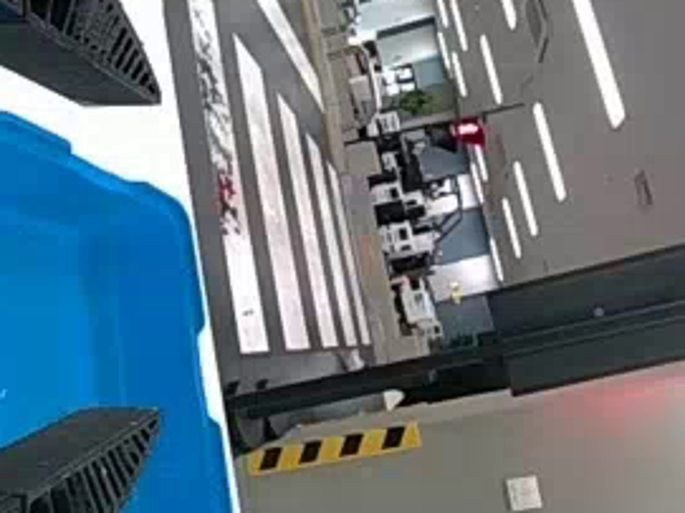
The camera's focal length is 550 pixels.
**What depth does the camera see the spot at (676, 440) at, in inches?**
roughly 84.2in

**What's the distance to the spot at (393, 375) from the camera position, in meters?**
roughly 1.687m

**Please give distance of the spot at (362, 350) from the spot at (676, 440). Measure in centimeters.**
roughly 407.5cm

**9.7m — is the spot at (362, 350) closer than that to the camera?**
yep

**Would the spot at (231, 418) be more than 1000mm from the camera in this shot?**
yep

